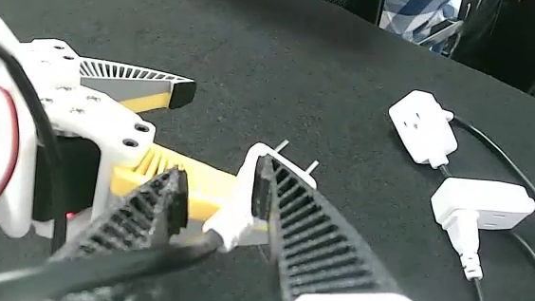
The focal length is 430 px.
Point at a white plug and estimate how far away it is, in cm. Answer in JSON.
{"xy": [419, 120], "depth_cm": 30.4}
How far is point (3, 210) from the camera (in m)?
0.14
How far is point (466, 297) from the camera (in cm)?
23.4
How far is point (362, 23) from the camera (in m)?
0.41
